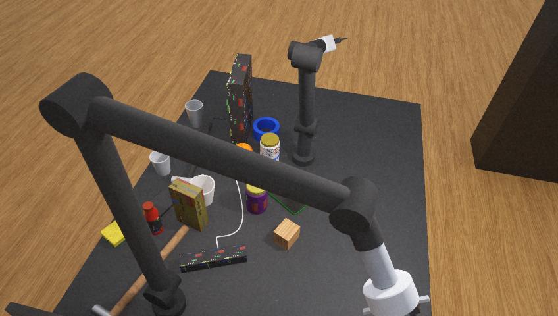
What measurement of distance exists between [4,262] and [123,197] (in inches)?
63.83

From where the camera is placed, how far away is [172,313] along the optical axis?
0.994m

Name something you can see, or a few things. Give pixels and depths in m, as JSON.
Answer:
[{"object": "block", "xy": [286, 234], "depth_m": 1.153}, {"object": "jar", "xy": [256, 199], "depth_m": 1.201}]

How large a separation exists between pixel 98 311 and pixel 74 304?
0.090 m

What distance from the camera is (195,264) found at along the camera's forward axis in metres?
1.094

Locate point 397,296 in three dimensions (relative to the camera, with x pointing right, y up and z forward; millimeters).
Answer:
(187, -219, 597)

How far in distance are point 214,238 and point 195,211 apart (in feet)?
0.398

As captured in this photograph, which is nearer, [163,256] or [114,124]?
[114,124]

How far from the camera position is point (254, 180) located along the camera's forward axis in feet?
1.886

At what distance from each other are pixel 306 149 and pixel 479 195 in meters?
1.389

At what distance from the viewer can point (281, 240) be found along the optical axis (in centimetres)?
115.7

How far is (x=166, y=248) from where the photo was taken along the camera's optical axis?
3.732 feet

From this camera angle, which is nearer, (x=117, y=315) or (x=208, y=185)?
(x=117, y=315)

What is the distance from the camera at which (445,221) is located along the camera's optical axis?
208.5 centimetres

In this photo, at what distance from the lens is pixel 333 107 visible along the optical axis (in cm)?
167.9

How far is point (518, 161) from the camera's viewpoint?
225.8 cm

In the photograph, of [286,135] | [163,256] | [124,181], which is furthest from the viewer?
[286,135]

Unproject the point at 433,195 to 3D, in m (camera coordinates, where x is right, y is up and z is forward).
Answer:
(0.904, -0.221, 2.209)
